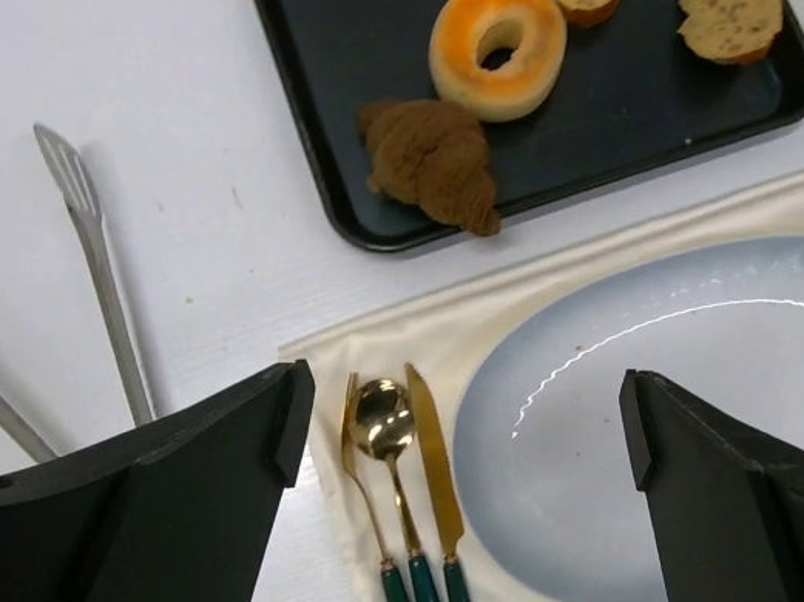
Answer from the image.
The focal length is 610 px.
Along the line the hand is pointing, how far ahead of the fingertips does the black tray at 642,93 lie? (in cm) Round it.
30 cm
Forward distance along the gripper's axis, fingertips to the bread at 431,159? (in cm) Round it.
20 cm
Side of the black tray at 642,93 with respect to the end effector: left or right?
right
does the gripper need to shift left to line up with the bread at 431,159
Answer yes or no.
yes
